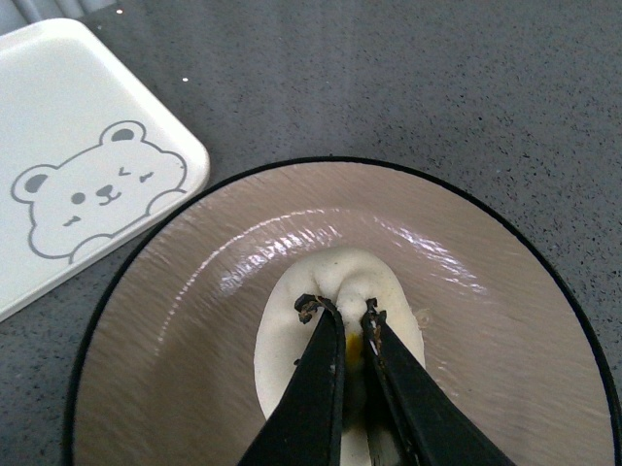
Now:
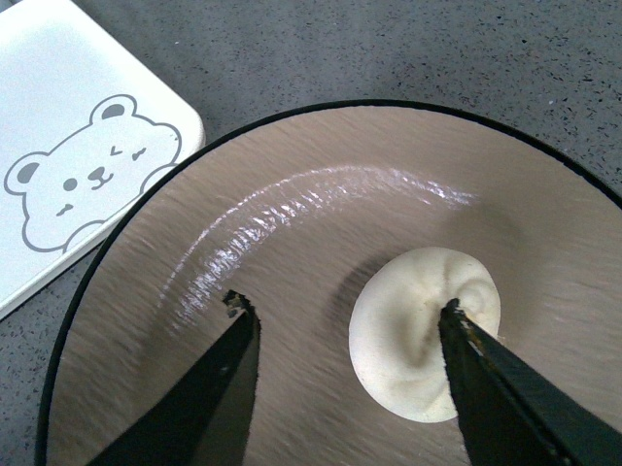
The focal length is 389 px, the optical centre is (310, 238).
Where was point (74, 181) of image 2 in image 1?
[82, 195]
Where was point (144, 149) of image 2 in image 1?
[151, 173]
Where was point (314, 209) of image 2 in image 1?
[307, 242]
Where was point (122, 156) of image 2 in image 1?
[130, 177]
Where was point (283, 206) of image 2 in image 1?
[281, 237]
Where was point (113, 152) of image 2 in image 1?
[121, 173]
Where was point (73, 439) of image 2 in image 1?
[96, 422]
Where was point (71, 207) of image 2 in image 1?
[78, 219]
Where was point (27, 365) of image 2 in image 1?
[29, 363]
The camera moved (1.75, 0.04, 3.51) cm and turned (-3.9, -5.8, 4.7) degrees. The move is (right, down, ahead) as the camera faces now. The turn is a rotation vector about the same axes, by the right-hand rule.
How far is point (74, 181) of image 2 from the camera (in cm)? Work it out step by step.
In image 1: (82, 195)
Lens distortion: small
Without the rotation = (82, 195) rotated by (3.9, 5.8, -4.7) degrees = (127, 187)
Shift in x = 127 - 74 = 53 px
Pixels from centre = 127 - 310 = -183 px
Depth = (focal length * move right - pixels from centre * move ahead) / shift = (389 * 1.75 - (-183) * 3.51) / 53 = (680.75 - (-642.33)) / 53 = 1323.08 / 53 = 25.0 cm
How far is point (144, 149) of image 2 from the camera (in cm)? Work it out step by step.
In image 1: (151, 173)
Lens distortion: small
Without the rotation = (151, 173) rotated by (3.9, 5.8, -4.7) degrees = (188, 160)
Shift in x = 188 - 144 = 44 px
Pixels from centre = 188 - 310 = -122 px
Depth = (focal length * move right - pixels from centre * move ahead) / shift = (389 * 1.75 - (-122) * 3.51) / 44 = (680.75 - (-428.22)) / 44 = 1108.97 / 44 = 25.2 cm
